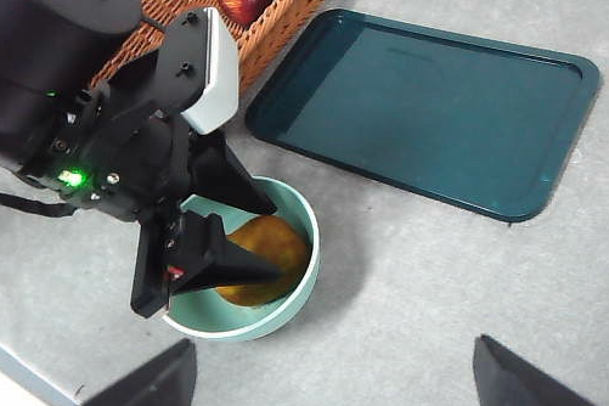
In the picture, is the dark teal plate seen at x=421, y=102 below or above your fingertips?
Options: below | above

above

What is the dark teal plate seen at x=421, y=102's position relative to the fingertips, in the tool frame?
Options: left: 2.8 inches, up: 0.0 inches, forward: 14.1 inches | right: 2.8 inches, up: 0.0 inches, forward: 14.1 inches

right: 2.8 inches, up: 0.0 inches, forward: 14.1 inches

